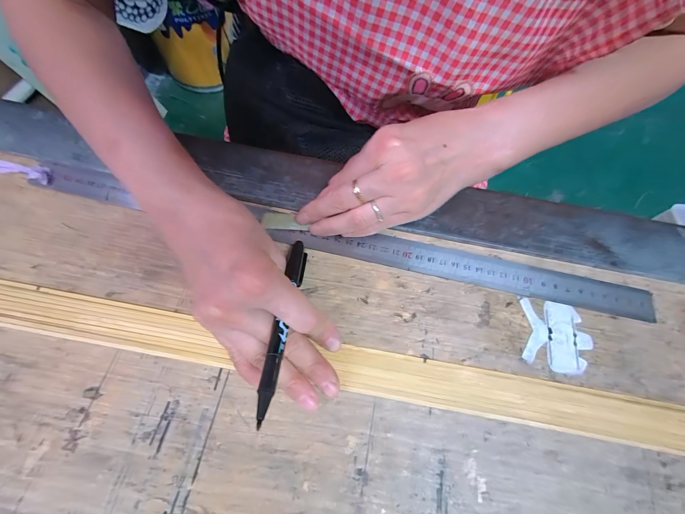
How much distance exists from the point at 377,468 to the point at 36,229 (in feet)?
1.034

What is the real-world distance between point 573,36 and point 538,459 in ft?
0.992

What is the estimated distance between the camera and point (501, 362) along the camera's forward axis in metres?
0.210

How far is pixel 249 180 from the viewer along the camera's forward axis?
25.8 centimetres

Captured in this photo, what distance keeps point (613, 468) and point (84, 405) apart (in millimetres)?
343

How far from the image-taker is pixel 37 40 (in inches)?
8.32

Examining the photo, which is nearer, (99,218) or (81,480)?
(81,480)

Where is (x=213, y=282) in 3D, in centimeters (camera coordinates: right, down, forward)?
(-7.4, 1.5, 16.6)

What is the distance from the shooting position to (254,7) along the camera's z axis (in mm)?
221

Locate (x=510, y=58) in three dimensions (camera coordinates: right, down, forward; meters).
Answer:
(0.123, -0.145, 0.210)

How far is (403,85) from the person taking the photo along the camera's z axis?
0.763ft

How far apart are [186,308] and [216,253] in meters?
0.071

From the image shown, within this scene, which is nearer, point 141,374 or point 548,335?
point 141,374

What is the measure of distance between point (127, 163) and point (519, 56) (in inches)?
11.30

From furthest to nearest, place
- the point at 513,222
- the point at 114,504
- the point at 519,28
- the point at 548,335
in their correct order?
the point at 513,222 > the point at 548,335 > the point at 519,28 > the point at 114,504

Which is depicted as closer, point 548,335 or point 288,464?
point 288,464

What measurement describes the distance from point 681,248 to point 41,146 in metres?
0.575

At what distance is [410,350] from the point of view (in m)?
0.211

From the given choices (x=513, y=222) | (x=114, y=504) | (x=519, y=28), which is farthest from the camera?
(x=513, y=222)

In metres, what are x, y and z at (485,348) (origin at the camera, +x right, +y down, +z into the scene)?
(0.106, 0.068, 0.214)

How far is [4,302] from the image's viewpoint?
208mm

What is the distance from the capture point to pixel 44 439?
178 mm

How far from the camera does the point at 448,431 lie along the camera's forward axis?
191mm
